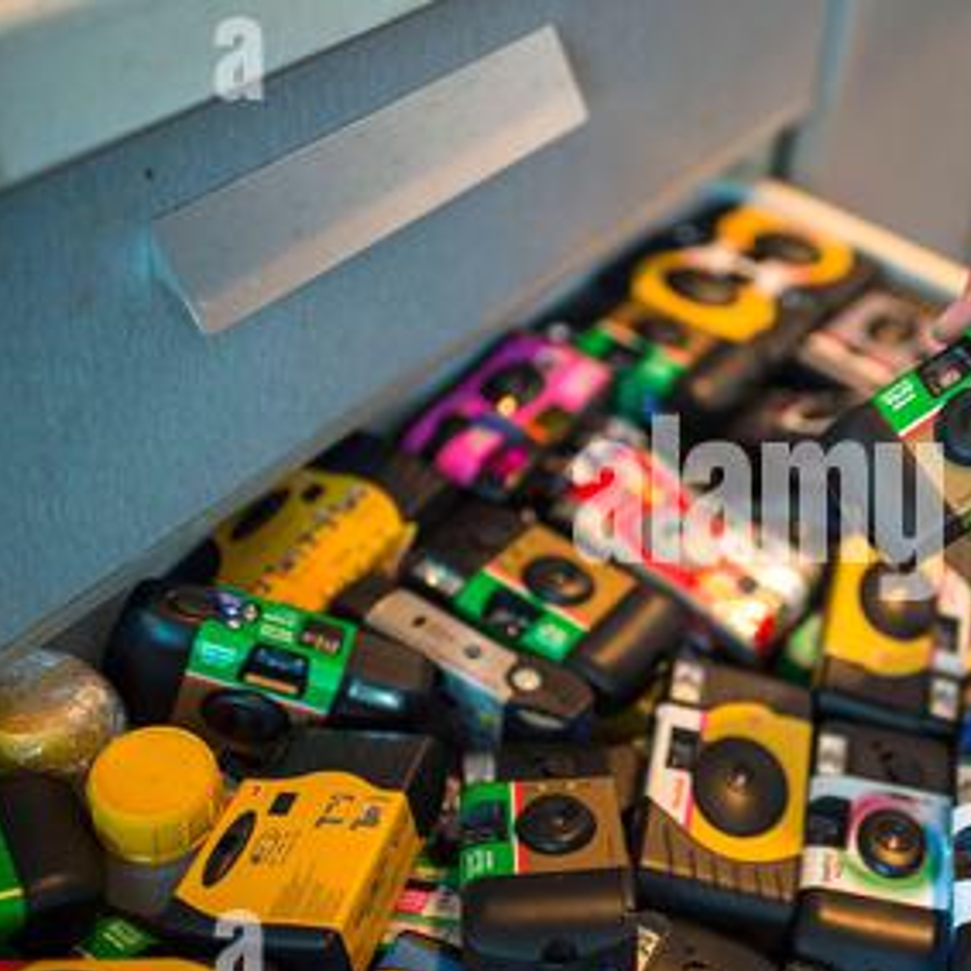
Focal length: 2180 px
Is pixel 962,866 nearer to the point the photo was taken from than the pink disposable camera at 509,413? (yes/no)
yes
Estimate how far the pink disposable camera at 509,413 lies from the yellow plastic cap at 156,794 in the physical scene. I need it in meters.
0.238 m
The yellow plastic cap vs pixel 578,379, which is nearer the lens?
the yellow plastic cap
